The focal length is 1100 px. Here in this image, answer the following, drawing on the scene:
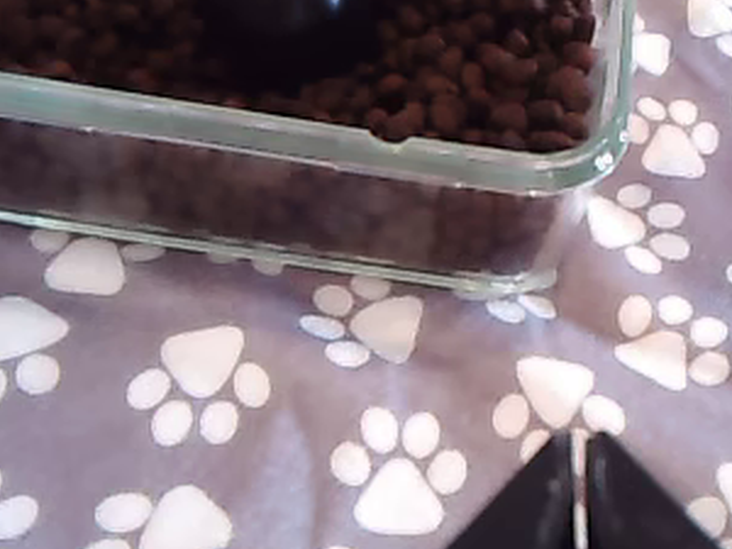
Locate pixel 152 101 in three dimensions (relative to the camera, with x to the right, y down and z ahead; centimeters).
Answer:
(-4.6, -3.8, 25.1)

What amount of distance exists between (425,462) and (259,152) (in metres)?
0.083

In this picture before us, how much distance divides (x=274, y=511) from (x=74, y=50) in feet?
0.428

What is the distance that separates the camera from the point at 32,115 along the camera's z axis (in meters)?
0.255

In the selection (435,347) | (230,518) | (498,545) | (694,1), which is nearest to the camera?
(498,545)

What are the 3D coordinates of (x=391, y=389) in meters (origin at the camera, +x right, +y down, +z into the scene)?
(0.006, 0.029, 0.279)

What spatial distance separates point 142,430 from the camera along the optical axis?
273mm

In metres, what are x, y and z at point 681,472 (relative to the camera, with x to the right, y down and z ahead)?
(0.076, 0.048, 0.262)

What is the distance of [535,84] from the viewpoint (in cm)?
28.4

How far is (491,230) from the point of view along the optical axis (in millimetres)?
268

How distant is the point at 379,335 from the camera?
11.35 inches

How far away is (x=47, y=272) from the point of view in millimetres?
300

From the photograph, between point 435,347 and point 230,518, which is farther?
point 435,347

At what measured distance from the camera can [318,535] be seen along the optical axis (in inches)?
10.10

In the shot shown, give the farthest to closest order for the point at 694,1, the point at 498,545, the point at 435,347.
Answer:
the point at 694,1
the point at 435,347
the point at 498,545

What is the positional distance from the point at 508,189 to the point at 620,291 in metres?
0.069

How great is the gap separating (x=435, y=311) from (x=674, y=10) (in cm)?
15.6

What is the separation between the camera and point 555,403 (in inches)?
10.82

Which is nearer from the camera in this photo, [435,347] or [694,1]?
[435,347]

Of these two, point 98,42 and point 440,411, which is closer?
point 440,411

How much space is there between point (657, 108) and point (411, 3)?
0.089 m

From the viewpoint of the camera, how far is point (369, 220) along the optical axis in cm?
27.5

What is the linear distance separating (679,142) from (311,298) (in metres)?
0.126
